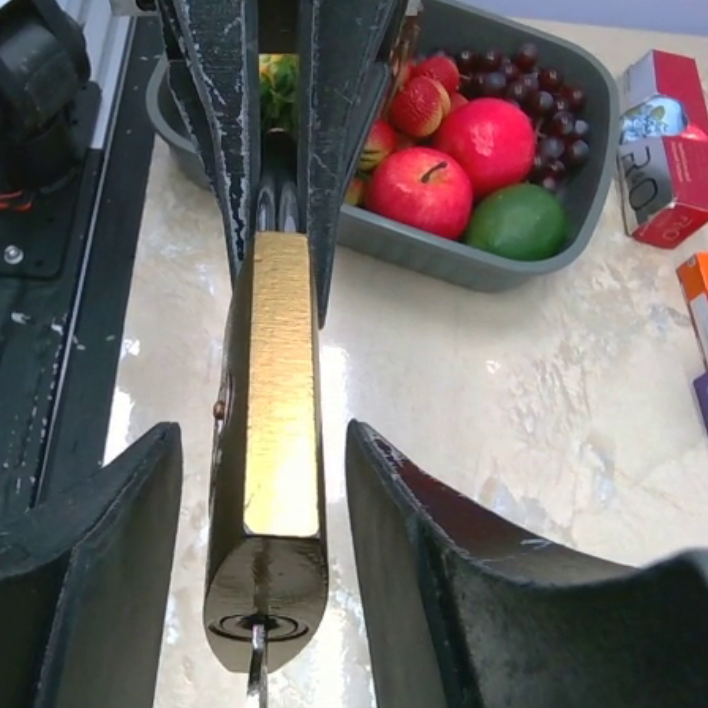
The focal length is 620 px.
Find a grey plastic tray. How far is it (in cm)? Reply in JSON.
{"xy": [384, 239], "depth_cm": 45.2}
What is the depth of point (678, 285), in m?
0.505
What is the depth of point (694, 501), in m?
0.429
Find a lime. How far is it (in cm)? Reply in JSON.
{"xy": [520, 225], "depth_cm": 44.3}
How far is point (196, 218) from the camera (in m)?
0.499
